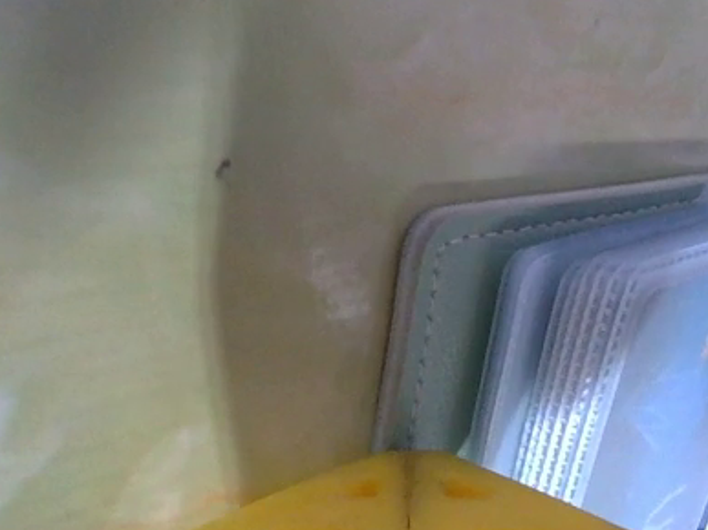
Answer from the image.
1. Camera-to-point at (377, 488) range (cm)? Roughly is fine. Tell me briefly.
Maybe 8 cm.
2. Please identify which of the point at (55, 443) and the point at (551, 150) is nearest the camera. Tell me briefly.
The point at (55, 443), by the look of it.
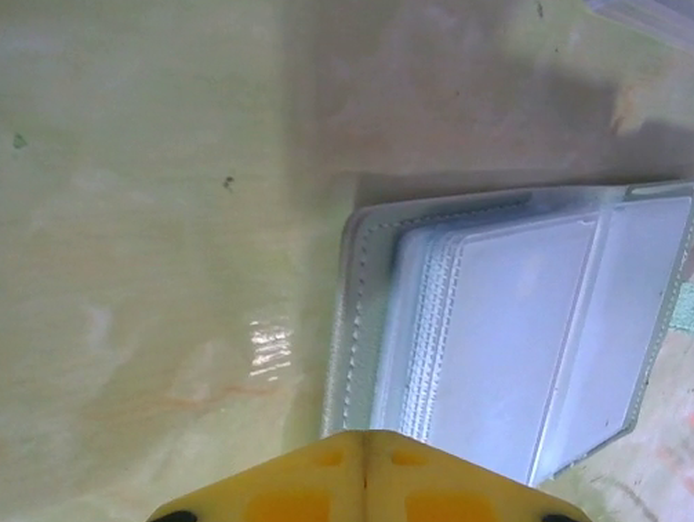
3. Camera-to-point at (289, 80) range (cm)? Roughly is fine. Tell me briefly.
Maybe 9 cm.
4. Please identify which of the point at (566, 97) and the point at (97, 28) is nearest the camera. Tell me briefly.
The point at (97, 28), by the look of it.
